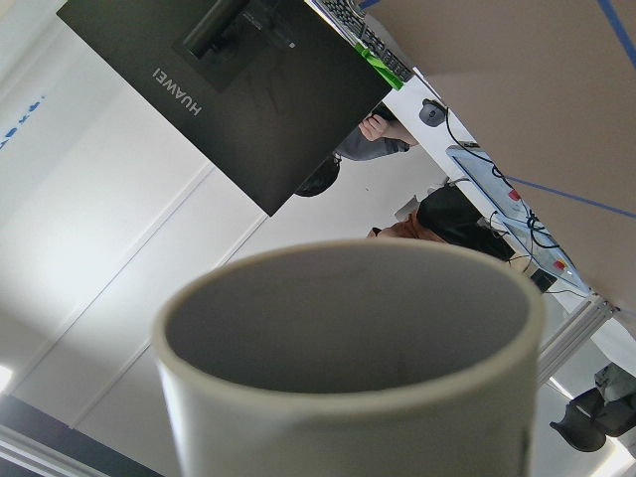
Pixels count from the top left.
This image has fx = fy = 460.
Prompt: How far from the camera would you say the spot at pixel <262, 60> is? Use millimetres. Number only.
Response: 795

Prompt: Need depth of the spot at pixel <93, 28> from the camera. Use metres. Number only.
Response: 0.781

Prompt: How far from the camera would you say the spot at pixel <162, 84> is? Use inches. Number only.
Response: 31.2

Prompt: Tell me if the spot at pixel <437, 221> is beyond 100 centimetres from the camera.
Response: Yes.

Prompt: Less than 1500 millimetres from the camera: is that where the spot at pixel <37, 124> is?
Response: No.

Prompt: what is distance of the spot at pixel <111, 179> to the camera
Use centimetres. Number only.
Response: 244.6

